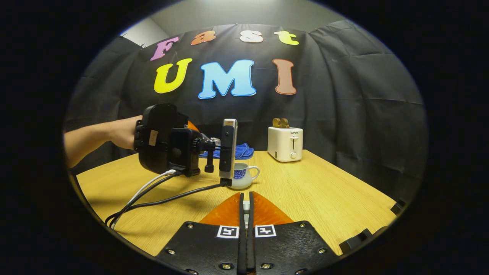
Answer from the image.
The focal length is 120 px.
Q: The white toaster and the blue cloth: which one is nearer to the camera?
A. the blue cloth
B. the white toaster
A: B
